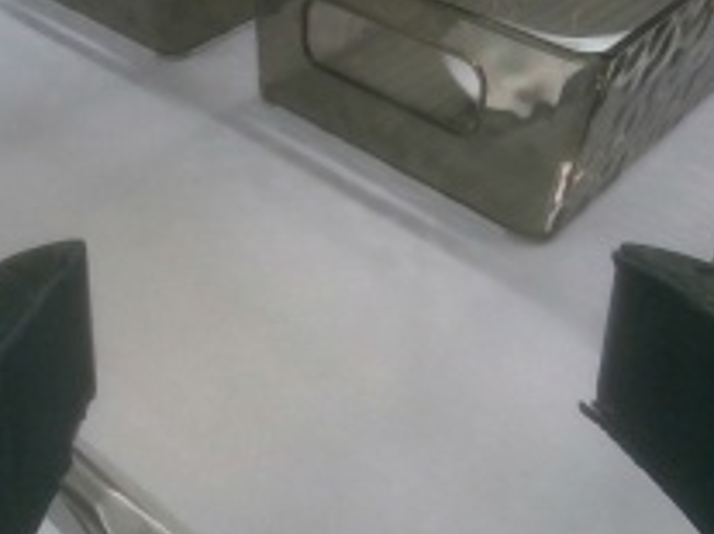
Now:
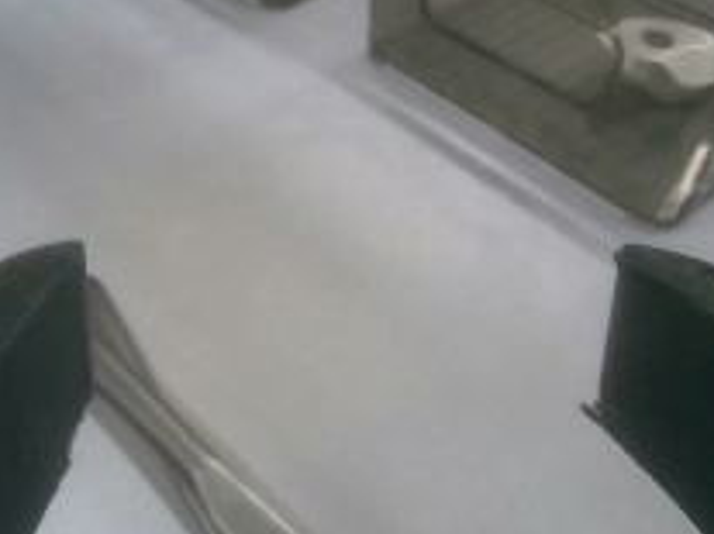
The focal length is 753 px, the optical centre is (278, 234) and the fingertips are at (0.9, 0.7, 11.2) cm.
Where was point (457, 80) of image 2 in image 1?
[343, 117]
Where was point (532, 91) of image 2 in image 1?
[415, 123]
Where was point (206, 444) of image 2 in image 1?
[108, 477]
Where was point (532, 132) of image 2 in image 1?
[416, 161]
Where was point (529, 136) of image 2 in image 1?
[413, 164]
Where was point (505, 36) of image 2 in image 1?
[387, 74]
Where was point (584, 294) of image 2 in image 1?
[471, 307]
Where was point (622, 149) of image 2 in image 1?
[498, 172]
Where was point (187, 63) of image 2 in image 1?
[86, 113]
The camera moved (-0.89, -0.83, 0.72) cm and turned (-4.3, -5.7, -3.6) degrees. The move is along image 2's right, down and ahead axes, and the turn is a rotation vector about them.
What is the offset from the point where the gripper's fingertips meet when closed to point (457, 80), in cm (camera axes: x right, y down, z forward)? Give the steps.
Match in image 1: (343, 117)
Lens distortion: small
Corrected for the turn = (343, 117) rotated by (4.3, 5.7, 3.6) degrees = (430, 63)
Parallax in x = 430 - 457 = -27 px
Pixels from centre = 430 - 278 = 152 px
Depth = (focal length * move right - pixels from centre * move ahead) / parallax = (753 * (-0.89) - 152 * 0.72) / (-27) = (-670.17 - 109.44) / (-27) = -779.61 / (-27) = 28.9 cm
Right of the camera = (x - centre x) * depth / focal length = (457 - 278) * 28.9 / 753 = 6.9 cm
Down from the camera = (y - centre y) * depth / focal length = (80 - 234) * 28.9 / 753 = -5.9 cm
From the fingertips = (right, down, depth) - fingertips = (6.9, -5.9, 28.9) - (0.9, 0.7, 11.2) = (6.0, -6.6, 17.7) cm
Between the fingers? no
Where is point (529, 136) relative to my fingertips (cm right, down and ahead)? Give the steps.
Match in image 1: (413, 164)
Lens distortion: small
Corrected for the turn = (413, 164) rotated by (4.3, 5.7, 3.6) degrees = (500, 115)
Parallax in x = 500 - 529 = -29 px
Pixels from centre = 500 - 278 = 222 px
Depth = (focal length * move right - pixels from centre * move ahead) / parallax = (753 * (-0.89) - 222 * 0.72) / (-29) = (-670.17 - 159.84) / (-29) = -830.01 / (-29) = 28.6 cm
Right of the camera = (x - centre x) * depth / focal length = (529 - 278) * 28.6 / 753 = 9.5 cm
Down from the camera = (y - centre y) * depth / focal length = (136 - 234) * 28.6 / 753 = -3.7 cm
From the fingertips = (right, down, depth) - fingertips = (9.5, -3.7, 28.6) - (0.9, 0.7, 11.2) = (8.6, -4.4, 17.4) cm
Between the fingers? no
